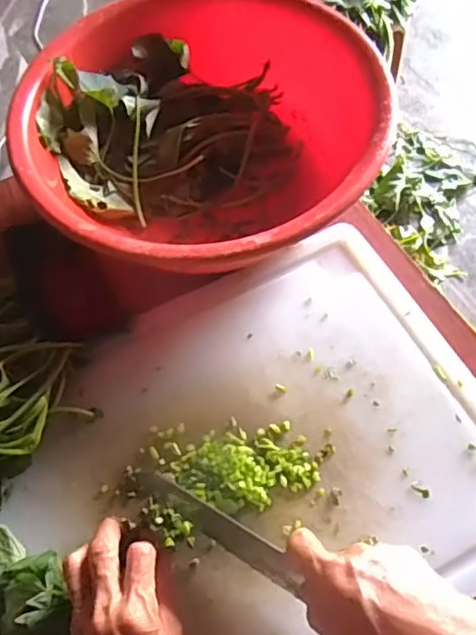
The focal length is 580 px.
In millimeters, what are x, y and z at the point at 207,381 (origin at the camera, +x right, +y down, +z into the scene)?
(-26, 56, 507)

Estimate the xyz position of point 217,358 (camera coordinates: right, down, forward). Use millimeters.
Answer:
(-18, 37, 517)

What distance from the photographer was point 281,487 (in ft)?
1.50

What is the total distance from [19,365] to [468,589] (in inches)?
15.30

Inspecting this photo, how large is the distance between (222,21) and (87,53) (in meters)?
0.15

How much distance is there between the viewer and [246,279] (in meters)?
0.55

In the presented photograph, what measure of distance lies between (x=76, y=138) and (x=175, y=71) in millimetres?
145

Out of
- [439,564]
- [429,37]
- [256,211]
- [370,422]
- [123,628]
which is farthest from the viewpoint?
[429,37]

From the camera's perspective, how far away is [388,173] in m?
1.15

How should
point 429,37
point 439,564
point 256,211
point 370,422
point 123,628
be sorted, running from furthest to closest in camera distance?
point 429,37
point 256,211
point 370,422
point 439,564
point 123,628

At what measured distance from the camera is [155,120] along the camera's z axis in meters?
0.61

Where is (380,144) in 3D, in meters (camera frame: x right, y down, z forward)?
(0.121, -0.146, 0.495)

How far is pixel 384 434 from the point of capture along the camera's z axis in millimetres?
478

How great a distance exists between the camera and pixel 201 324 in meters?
0.53

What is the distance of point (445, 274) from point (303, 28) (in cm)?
63.4

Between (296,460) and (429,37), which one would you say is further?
(429,37)

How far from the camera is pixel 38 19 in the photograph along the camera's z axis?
1502 mm

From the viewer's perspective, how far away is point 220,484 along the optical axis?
0.45m

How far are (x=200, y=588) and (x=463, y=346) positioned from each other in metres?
0.30

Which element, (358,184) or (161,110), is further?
(161,110)

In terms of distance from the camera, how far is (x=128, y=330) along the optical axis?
0.53 m

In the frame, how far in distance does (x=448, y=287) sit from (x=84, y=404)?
80.6cm
